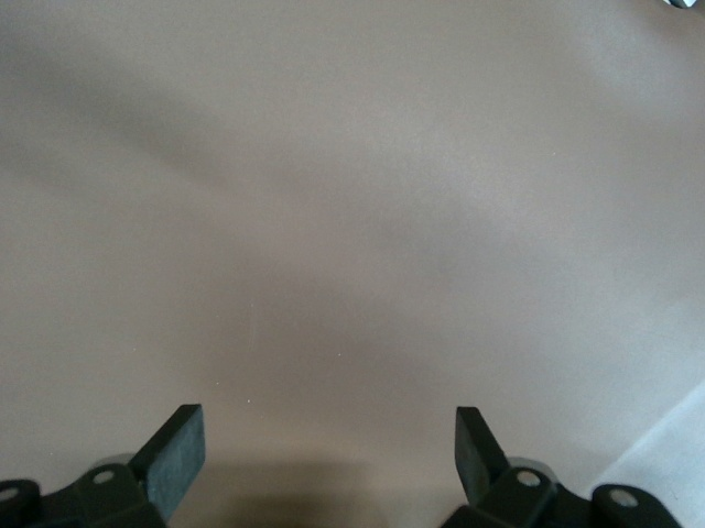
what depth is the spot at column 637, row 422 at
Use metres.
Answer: about 0.557 m
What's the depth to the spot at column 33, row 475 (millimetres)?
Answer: about 383 mm
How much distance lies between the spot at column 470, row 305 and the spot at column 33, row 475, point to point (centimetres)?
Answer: about 43.0 cm
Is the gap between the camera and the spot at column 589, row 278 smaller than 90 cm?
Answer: yes
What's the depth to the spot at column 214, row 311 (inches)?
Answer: about 13.9 in
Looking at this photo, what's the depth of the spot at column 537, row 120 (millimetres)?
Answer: about 343 mm
